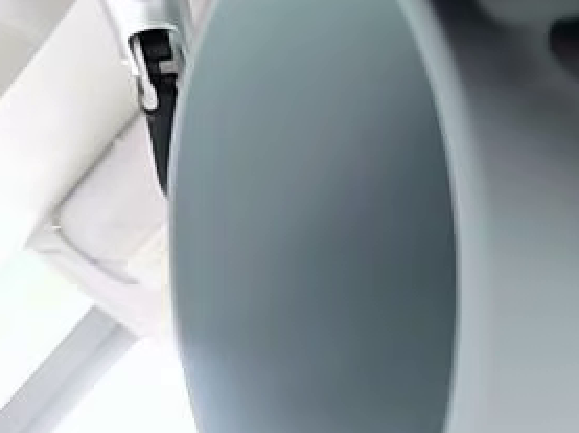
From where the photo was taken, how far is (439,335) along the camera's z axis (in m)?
0.117

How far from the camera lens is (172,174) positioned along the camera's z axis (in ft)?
0.410

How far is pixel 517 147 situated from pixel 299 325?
72 mm

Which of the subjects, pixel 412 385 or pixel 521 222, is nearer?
pixel 521 222

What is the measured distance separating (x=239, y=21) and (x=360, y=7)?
1.9 centimetres

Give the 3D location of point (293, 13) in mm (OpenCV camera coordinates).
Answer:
(1, -32, 103)

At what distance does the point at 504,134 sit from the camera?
61 mm

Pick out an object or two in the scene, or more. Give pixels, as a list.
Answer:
- mug (383, 268)

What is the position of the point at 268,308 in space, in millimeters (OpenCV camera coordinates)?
(-4, 18, 127)

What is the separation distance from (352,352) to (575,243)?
65 mm

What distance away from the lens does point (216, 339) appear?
0.127 m

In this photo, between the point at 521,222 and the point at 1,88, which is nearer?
the point at 521,222

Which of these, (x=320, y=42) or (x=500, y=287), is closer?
(x=500, y=287)

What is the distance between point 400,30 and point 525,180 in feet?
0.163

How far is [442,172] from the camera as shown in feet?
0.394

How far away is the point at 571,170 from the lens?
6.3cm

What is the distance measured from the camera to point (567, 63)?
0.195ft

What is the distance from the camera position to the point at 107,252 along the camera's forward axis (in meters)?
1.088
